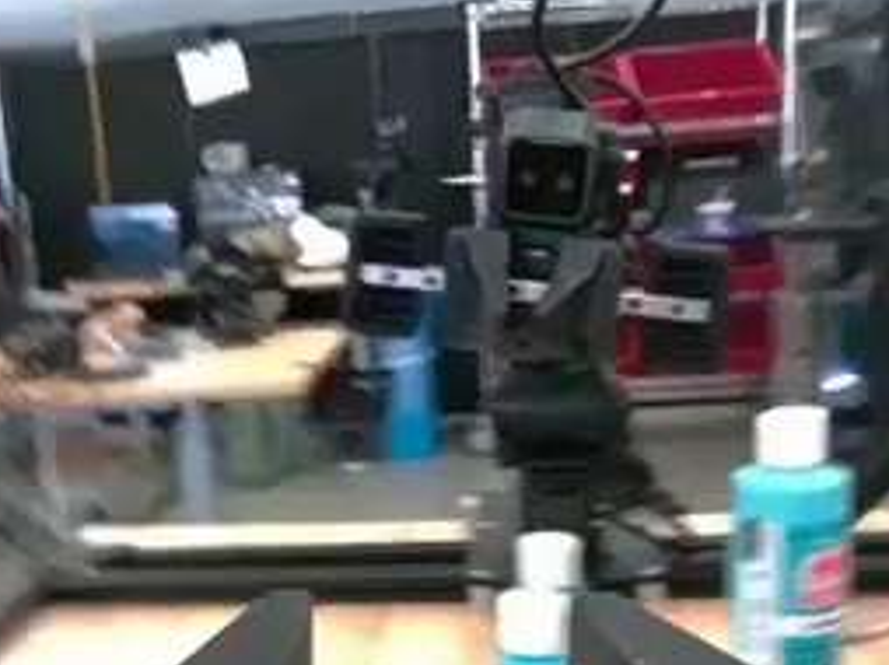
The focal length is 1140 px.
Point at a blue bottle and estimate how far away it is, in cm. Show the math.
Pixel: (782, 554)
Edge pixels: (729, 553), (848, 559)
Span in pixels = √((848 − 729)² + (559 − 553)²) = 119 px
True span ≈ 4.6 cm
Depth = focal length × true span / span in pixels = 1140 × 4.6 / 119 = 44.1 cm
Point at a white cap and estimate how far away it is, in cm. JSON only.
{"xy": [792, 439], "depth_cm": 46.5}
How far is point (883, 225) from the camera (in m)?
3.986
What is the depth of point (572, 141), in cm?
55.0
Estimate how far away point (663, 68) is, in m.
4.287
